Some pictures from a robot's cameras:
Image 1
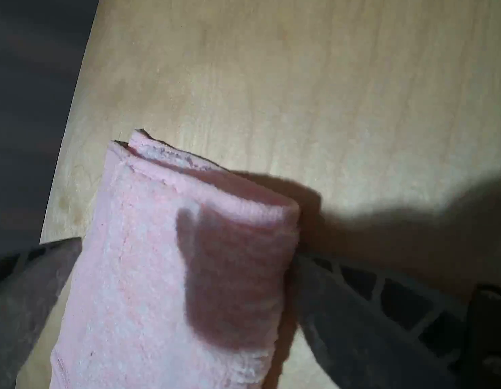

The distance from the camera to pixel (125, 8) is twenty-five centimetres.
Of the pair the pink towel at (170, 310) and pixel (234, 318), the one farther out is the pink towel at (170, 310).
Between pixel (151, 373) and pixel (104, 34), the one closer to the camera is pixel (151, 373).
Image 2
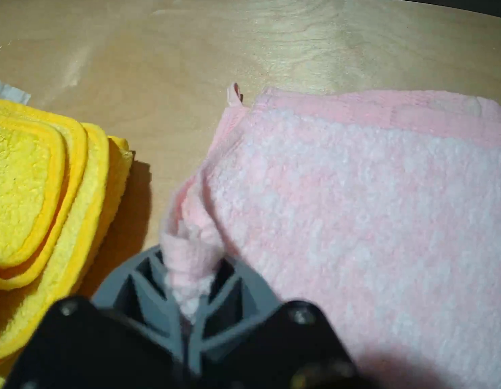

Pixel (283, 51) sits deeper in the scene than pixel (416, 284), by nine centimetres.
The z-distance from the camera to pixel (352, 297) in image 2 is fifteen centimetres.
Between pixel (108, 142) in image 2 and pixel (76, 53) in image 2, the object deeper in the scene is pixel (76, 53) in image 2.
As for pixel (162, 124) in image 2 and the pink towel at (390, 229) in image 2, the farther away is pixel (162, 124) in image 2.
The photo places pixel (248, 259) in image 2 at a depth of seventeen centimetres.
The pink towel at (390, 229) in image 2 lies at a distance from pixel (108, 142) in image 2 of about fifteen centimetres.
